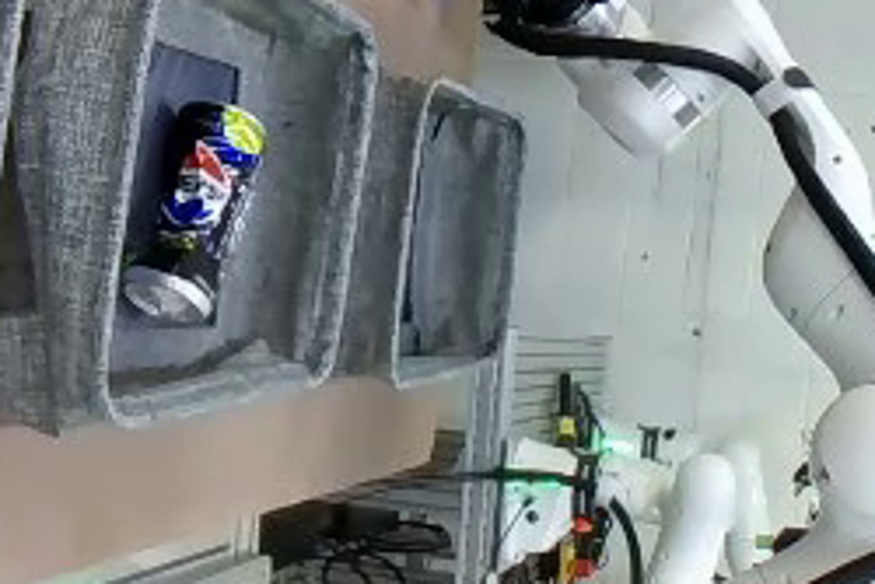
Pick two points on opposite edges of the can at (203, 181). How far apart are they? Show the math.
Actual size ≈ 12.0 cm
Endpoints: (161, 319), (227, 105)
Size in pixels = √((227 - 161)² + (319 - 105)²) = 224 px
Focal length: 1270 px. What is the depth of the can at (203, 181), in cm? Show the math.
Depth = focal length · actual size / size in pixels = 1270 · 12.0 / 224 = 68.0 cm
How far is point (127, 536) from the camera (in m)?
0.666
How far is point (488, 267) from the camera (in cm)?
112.8
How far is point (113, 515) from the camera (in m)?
0.655
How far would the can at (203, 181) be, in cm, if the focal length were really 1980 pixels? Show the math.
Depth = focal length · actual size / size in pixels = 1980 · 12.0 / 224 = 106.1 cm
